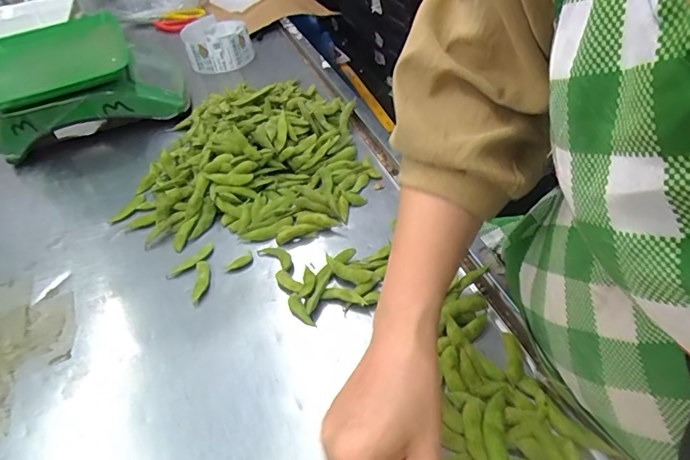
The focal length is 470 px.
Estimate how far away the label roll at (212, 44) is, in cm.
94.0
